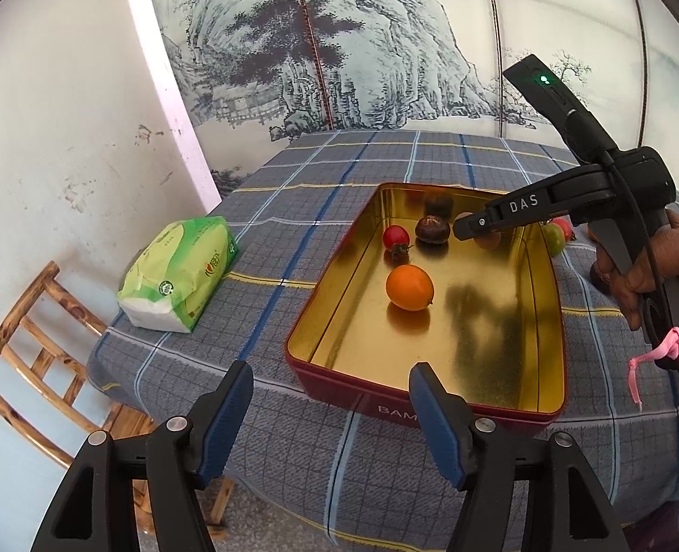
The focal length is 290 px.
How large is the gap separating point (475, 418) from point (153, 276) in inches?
11.35

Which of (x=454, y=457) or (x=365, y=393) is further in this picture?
(x=365, y=393)

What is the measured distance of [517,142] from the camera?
54.5 centimetres

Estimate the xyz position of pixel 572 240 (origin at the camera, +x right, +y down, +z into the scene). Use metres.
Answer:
(0.286, -0.047, 0.273)

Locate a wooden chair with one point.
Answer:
(13, 326)

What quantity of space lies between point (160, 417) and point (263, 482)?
0.383 feet

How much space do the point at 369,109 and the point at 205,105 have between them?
1.757 feet

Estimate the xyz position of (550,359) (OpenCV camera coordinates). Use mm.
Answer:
(143, 54, 153)

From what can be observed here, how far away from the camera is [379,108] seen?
0.714 meters

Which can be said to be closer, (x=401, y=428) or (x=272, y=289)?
(x=401, y=428)

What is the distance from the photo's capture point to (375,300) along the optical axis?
258 millimetres

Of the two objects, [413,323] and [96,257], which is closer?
[413,323]

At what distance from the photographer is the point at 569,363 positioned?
17.3cm

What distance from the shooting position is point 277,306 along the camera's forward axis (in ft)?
0.885

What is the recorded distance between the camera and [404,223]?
0.336 meters

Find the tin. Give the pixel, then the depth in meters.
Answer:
(328,277), 0.224 meters

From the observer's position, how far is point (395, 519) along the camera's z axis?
0.131 meters

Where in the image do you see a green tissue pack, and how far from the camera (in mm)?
(179, 271), 256 mm

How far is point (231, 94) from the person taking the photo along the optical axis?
2.428 ft

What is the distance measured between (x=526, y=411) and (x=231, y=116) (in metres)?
1.006
